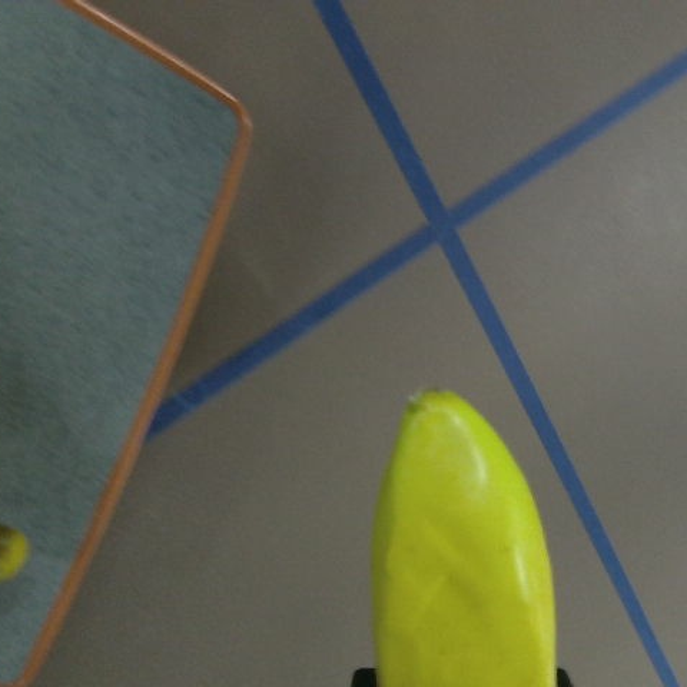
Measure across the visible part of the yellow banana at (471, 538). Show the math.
True size ≈ 3.8 cm
Edges: (374, 538), (543, 538)
Apparent size = 543 - 374 = 169 px
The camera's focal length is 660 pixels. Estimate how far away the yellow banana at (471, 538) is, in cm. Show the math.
Distance = focal length × true size / apparent size = 660 × 3.8 / 169 = 14.8 cm
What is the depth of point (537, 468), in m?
0.333
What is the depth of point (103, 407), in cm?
23.4
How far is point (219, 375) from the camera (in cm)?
27.2
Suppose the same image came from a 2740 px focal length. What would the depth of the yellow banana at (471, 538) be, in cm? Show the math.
Distance = focal length × true size / apparent size = 2740 × 3.8 / 169 = 61.6 cm
